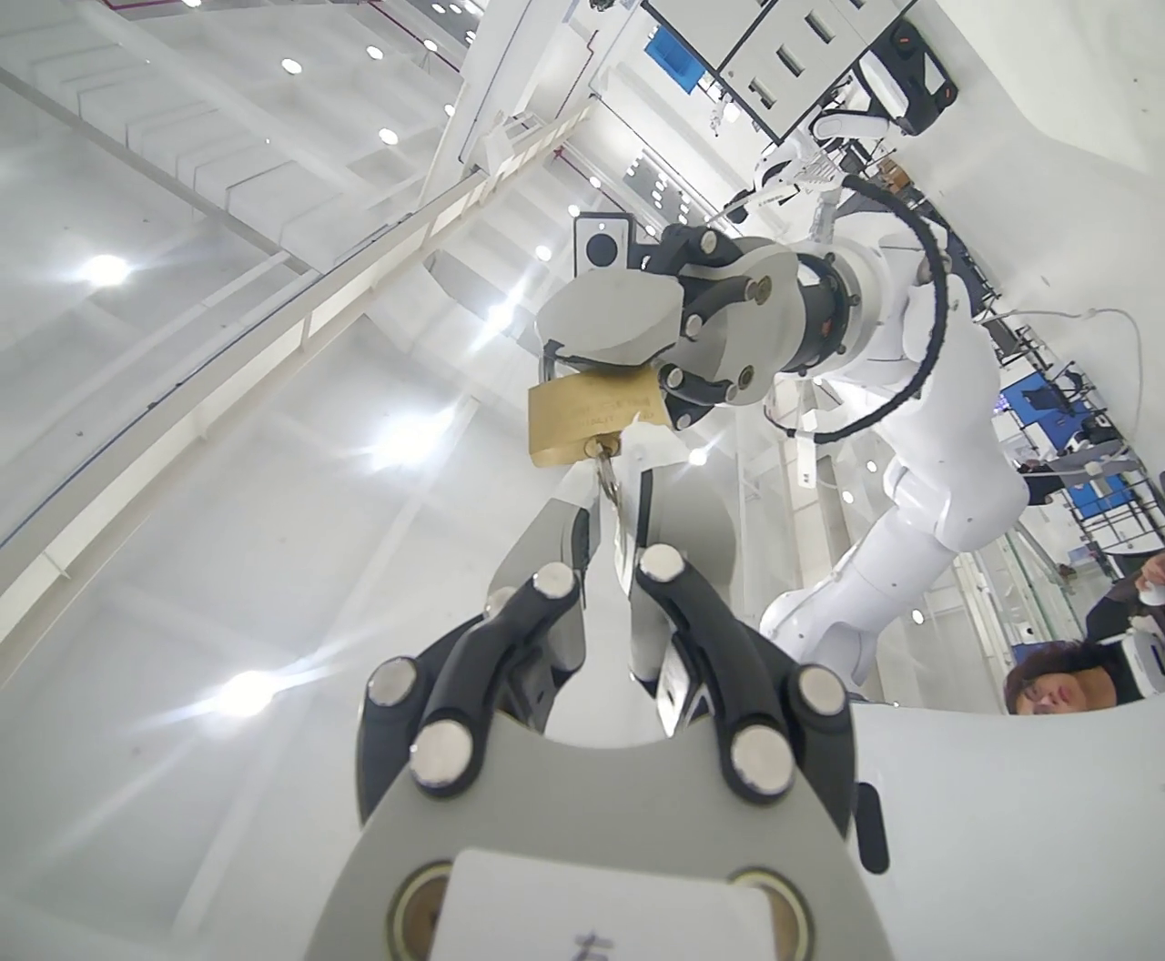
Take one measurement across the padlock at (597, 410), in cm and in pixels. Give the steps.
True size ≈ 4.7 cm
Endpoints: (529, 432), (661, 391)
Size in the image = sqrt((661 - 529)^2 + (432 - 391)^2) = 138 px
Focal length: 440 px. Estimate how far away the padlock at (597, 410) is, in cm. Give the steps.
Distance = focal length * true size / size in the image = 440 * 4.7 / 138 = 15.0 cm
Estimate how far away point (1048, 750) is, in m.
0.367
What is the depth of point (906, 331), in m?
0.287
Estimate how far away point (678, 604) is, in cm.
7.8
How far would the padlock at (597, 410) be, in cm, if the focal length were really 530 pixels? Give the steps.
Distance = focal length * true size / size in the image = 530 * 4.7 / 138 = 18.1 cm
